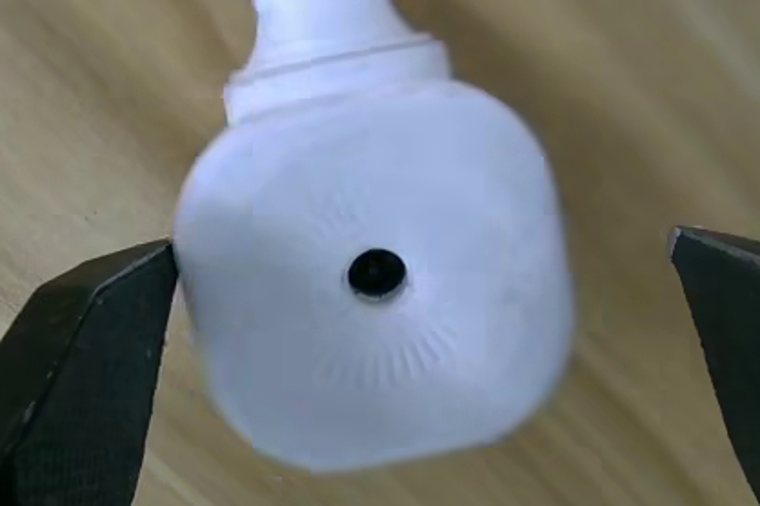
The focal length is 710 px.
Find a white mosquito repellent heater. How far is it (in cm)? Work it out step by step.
Position in the image: (371, 277)
Edge pixels: (180, 201), (525, 129)
Apparent span = √((525 − 180)² + (201 − 129)²) = 352 px
Real span ≈ 4.8 cm
Depth = focal length × real span / apparent span = 710 × 4.8 / 352 = 9.7 cm
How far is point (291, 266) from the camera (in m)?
0.095
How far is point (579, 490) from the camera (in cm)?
15.2
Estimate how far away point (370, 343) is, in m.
0.097
